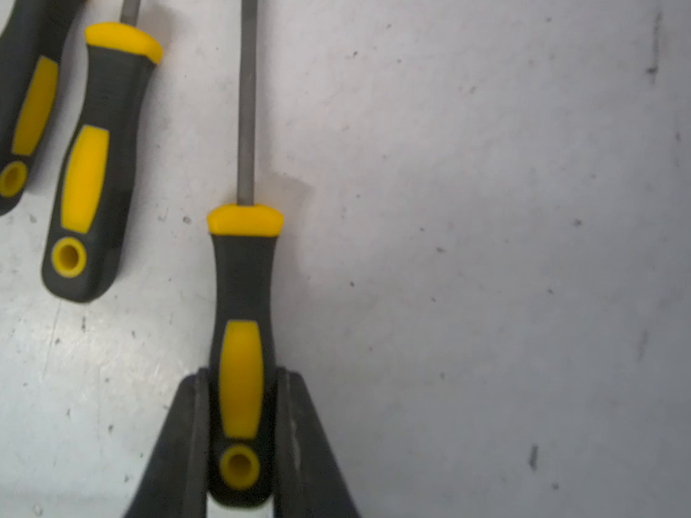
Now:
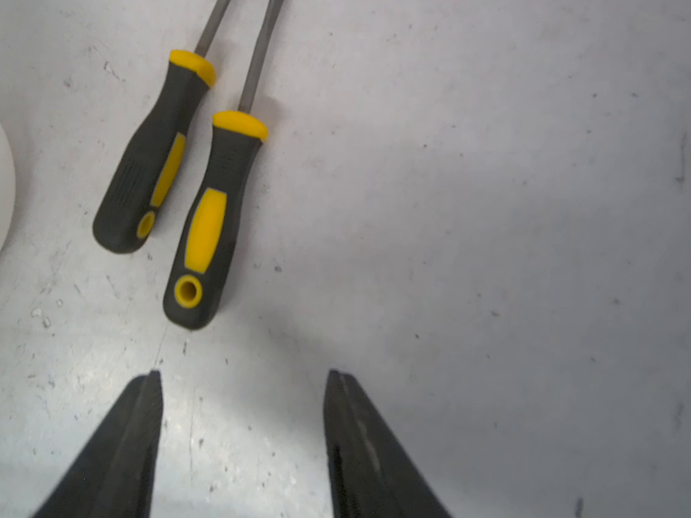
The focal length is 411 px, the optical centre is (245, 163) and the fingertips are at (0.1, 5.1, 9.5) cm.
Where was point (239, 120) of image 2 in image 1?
[119, 34]
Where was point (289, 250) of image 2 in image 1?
[199, 196]
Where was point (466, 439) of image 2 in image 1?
[409, 393]
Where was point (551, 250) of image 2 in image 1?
[504, 168]
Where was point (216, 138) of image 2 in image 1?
[92, 59]
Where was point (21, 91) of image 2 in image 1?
out of view
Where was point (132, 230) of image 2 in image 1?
out of view
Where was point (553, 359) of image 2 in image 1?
[506, 296]
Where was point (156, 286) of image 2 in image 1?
[43, 253]
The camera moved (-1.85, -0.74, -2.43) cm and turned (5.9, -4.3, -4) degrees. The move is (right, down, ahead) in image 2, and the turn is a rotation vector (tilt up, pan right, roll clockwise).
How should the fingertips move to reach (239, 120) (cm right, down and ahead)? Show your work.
Same point in image 1: (119, 34)
Lens distortion: small
Without the rotation = (119, 34) rotated by (-5.9, 4.3, 4) degrees = (162, 74)
Parallax in x = 162 − 239 = -77 px
Pixels from centre = 162 − 245 = -83 px
Depth = (focal length × move right − pixels from centre × move ahead) / parallax = (411 × (-1.85) − (-83) × (-2.43)) / (-77) = (-760.35 − 201.69) / (-77) = -962.04 / (-77) = 12.5 cm
Right of the camera = (x − centre x) × depth / focal length = (239 − 245) × 12.5 / 411 = -0.2 cm
Down from the camera = (y − centre y) × depth / focal length = (120 − 163) × 12.5 / 411 = -1.3 cm
From the fingertips = (right, down, depth) − fingertips = (-0.2, -1.3, 12.5) − (0.1, 5.1, 9.5) = (-0.3, -6.4, 3.0) cm
If I closed now, would that point be between the fingertips? no
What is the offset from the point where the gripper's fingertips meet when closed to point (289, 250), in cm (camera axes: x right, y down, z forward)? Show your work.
Same point in image 1: (199, 196)
Lens distortion: small
Without the rotation = (199, 196) rotated by (-5.9, 4.3, 4) degrees = (226, 237)
Parallax in x = 226 − 289 = -63 px
Pixels from centre = 226 − 245 = -19 px
Depth = (focal length × move right − pixels from centre × move ahead) / parallax = (411 × (-1.85) − (-19) × (-2.43)) / (-63) = (-760.35 − 46.17) / (-63) = -806.52 / (-63) = 12.8 cm
Right of the camera ≈ 1.4 cm
Down from the camera ≈ 2.5 cm
From the fingertips = (right, down, depth) − fingertips = (1.4, 2.5, 12.8) − (0.1, 5.1, 9.5) = (1.3, -2.6, 3.3) cm
If I closed now, would that point be between the fingertips? no
